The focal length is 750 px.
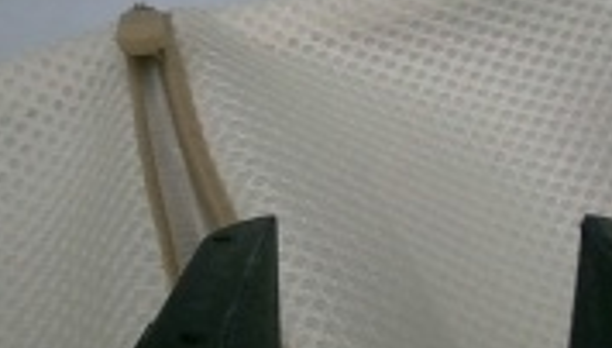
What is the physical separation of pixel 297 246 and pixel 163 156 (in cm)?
3.8

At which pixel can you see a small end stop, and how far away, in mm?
(142,29), 184 mm

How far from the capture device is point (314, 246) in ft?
0.54

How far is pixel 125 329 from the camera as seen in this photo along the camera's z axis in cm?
16.0

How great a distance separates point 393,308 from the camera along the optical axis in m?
0.16

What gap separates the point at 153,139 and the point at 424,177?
64mm

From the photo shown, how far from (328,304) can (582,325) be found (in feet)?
0.24

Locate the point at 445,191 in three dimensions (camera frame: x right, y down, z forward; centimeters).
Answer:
(3.3, 0.4, 17.6)

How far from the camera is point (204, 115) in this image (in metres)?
0.18

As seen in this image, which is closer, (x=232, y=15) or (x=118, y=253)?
(x=118, y=253)

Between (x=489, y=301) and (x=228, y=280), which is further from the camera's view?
(x=489, y=301)

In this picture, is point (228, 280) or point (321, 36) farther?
point (321, 36)

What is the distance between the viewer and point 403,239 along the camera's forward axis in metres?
0.17

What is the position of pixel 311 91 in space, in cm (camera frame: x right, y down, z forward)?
(0.2, -2.0, 18.7)

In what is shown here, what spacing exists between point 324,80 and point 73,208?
0.219 ft

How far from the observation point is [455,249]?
16.9 cm

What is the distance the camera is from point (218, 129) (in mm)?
177

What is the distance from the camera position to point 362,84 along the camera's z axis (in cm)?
18.8
